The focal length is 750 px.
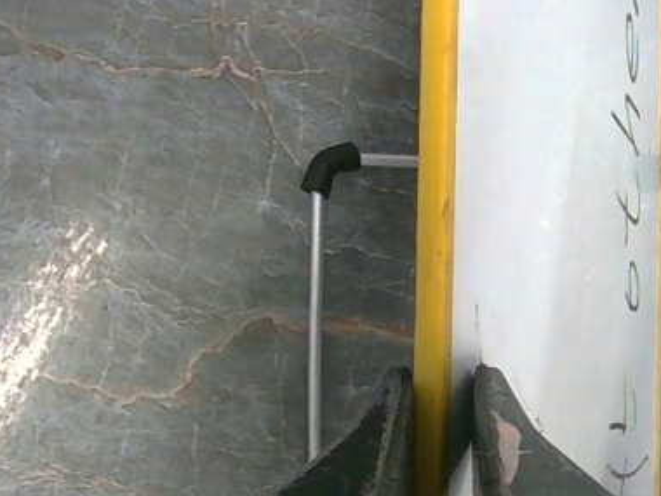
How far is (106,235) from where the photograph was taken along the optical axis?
27.8 cm

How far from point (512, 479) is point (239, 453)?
0.21 m

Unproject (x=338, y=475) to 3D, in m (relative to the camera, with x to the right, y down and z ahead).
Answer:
(0.001, 0.028, 0.092)

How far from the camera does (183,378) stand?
280mm

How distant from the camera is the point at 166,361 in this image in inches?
11.01

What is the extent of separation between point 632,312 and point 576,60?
0.279ft

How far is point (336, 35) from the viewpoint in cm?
30.1

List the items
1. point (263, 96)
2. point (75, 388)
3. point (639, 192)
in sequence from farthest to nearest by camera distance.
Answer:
point (263, 96)
point (75, 388)
point (639, 192)

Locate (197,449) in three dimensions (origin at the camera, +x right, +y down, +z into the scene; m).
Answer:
(-0.047, 0.073, 0.280)

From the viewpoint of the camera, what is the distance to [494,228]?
14.8 centimetres

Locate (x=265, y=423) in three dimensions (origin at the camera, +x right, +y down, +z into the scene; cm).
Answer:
(-2.3, 6.6, 28.5)

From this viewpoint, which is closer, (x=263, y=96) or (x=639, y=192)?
(x=639, y=192)

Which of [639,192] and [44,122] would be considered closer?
[639,192]

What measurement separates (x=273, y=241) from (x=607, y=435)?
143mm

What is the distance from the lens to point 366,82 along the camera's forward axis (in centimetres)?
30.2

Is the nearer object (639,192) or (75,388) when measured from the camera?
(639,192)

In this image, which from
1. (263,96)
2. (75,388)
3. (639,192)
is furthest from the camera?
(263,96)

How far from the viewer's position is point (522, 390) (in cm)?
15.7

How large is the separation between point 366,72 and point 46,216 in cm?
12.8

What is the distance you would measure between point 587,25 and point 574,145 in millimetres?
37

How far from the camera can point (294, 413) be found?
0.29 m

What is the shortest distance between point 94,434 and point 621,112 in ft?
0.68

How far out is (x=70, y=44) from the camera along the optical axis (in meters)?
0.28
